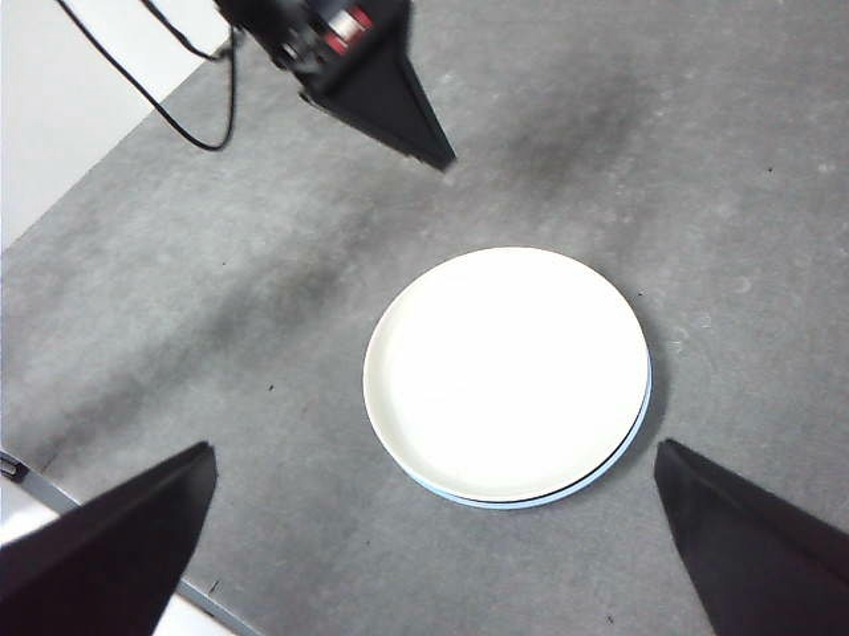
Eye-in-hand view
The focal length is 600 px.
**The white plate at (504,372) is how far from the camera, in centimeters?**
45.2 centimeters.

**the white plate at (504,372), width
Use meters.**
0.204 meters.

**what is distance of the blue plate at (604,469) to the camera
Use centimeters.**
38.2 centimeters.

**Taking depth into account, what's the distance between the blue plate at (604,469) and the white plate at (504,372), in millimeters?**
104 millimeters.

